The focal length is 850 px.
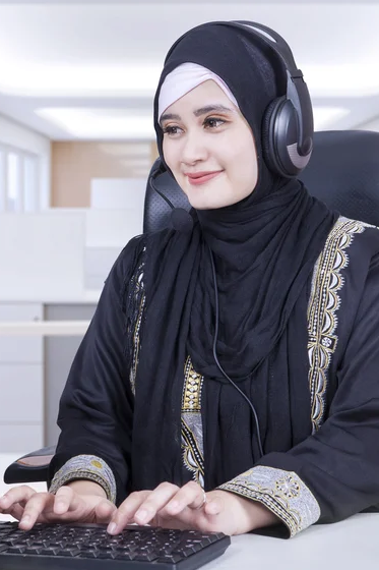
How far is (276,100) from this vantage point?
3.74 ft

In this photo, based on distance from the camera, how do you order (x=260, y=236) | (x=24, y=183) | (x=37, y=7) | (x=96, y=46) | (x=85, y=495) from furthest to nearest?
(x=24, y=183) → (x=96, y=46) → (x=37, y=7) → (x=260, y=236) → (x=85, y=495)

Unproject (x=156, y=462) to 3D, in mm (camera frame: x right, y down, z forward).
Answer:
(-44, 240, 1161)

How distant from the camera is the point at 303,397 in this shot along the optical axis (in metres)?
1.09

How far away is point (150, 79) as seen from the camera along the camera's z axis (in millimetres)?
10287

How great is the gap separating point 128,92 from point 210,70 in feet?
31.4

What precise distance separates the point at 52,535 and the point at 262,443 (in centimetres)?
43

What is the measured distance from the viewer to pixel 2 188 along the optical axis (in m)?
12.7

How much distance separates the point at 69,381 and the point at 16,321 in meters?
2.49

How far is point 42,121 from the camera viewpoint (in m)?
13.0

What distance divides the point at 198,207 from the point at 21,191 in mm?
13471

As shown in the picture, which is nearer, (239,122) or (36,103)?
(239,122)

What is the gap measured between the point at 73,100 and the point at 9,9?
136 inches

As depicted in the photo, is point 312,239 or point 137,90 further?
point 137,90

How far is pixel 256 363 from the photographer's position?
3.57 feet

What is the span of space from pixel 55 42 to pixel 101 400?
24.9 ft

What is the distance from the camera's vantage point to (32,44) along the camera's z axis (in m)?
8.34

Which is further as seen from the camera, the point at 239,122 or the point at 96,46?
the point at 96,46

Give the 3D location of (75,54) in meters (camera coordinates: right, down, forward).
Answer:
(-1.18, -2.38, 8.81)

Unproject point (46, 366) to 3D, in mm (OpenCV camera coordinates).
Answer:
(-606, 346, 3619)

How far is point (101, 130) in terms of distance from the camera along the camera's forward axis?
14.8 metres

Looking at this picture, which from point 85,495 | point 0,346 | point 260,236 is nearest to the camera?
point 85,495

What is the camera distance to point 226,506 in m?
0.86
